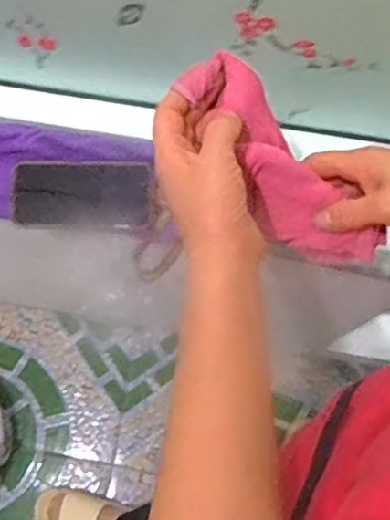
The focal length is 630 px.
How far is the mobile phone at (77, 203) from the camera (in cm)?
74.1
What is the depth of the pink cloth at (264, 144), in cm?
47.7
